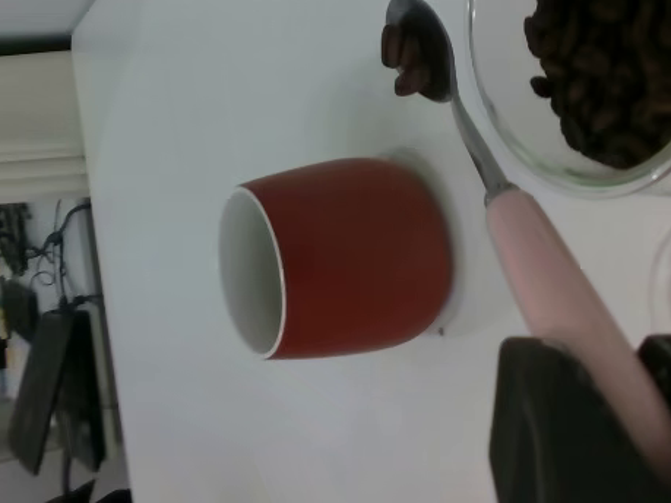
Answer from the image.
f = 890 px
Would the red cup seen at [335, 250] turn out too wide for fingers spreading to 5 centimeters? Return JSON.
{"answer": true}
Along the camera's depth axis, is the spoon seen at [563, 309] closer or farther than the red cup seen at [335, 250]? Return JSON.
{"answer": "closer"}
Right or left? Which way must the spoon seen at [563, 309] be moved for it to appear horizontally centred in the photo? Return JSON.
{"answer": "left"}
